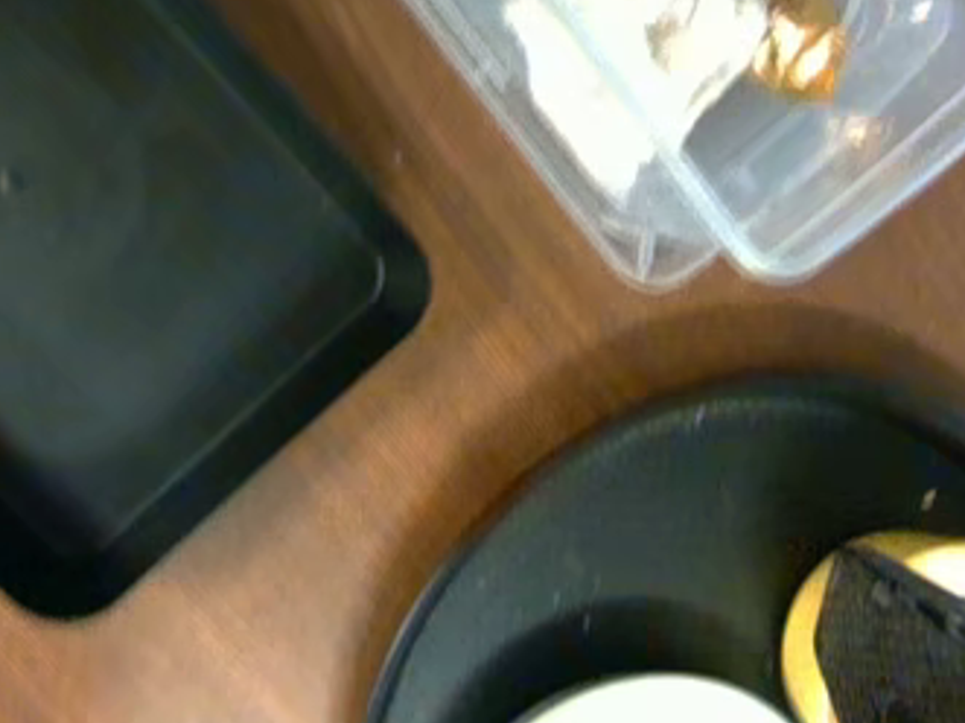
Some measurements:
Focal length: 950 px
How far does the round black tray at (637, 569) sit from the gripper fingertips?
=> 0.339 m
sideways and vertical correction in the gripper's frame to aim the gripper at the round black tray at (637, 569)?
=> right 0.113 m, down 0.218 m
